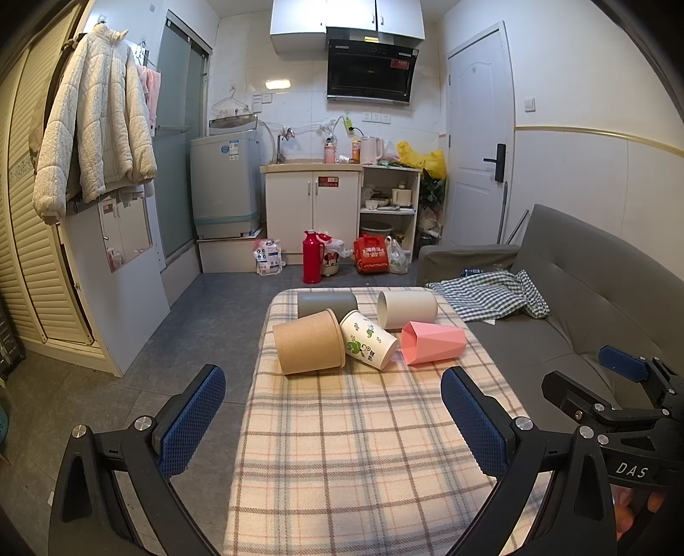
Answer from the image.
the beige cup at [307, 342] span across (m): 0.089
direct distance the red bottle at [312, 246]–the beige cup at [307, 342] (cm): 141.3
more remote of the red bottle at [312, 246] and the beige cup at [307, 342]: red bottle
